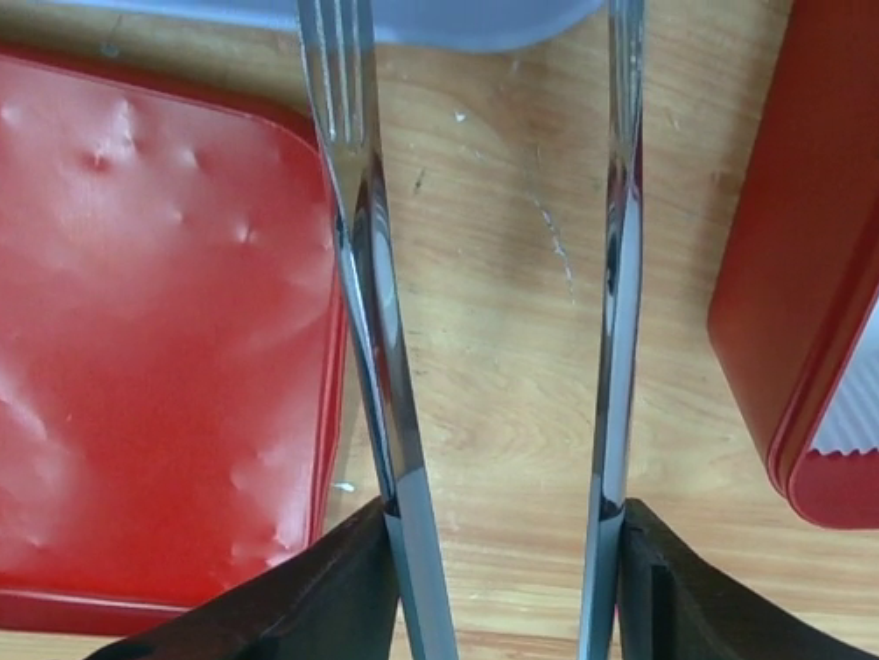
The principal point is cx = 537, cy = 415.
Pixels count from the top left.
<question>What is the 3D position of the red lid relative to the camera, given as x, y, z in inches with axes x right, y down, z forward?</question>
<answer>[-4.9, -0.8, 7.2]</answer>
